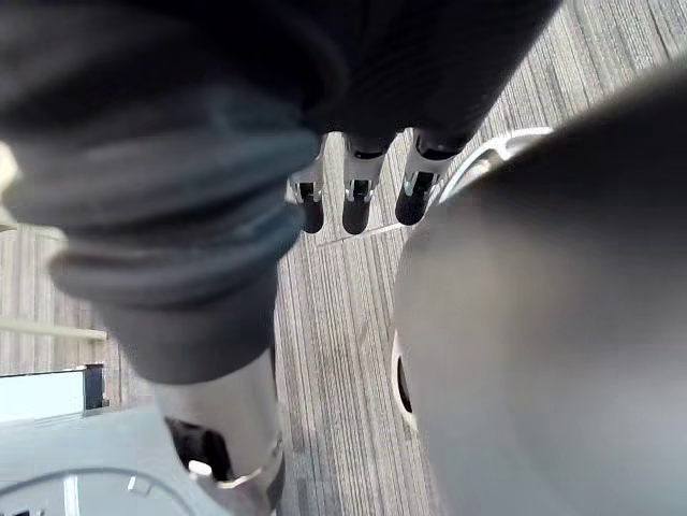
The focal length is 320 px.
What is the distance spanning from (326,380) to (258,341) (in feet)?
2.026

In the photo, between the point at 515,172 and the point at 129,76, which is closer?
the point at 129,76

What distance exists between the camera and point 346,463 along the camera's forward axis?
609 millimetres

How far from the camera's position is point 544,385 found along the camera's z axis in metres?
0.067

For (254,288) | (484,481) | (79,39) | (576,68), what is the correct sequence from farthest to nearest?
(576,68) → (484,481) → (254,288) → (79,39)

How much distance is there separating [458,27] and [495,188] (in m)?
0.038

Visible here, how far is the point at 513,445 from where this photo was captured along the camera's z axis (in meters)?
0.071

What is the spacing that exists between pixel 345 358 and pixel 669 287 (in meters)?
0.616

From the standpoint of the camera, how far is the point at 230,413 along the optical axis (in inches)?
2.58

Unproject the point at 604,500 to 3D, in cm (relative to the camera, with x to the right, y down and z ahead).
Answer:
(7.4, 6.2, 8.6)

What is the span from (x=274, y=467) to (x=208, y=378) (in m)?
0.037

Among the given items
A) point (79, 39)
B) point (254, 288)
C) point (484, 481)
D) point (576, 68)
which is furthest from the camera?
point (576, 68)

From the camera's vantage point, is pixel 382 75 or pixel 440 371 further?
pixel 440 371

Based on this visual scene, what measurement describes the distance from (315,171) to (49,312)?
1.292 metres

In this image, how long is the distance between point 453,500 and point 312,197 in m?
0.145

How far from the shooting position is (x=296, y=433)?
65.5 cm

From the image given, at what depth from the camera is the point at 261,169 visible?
2.04 inches

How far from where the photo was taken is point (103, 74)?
0.131 ft

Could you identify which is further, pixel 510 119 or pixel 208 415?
pixel 510 119

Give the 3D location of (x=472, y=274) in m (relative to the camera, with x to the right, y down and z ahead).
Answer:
(0.036, 0.001, 0.084)

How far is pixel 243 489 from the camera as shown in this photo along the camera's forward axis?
0.240 ft

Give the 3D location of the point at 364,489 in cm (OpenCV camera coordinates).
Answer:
(5.5, 39.6, 58.9)

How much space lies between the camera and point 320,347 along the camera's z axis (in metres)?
0.666
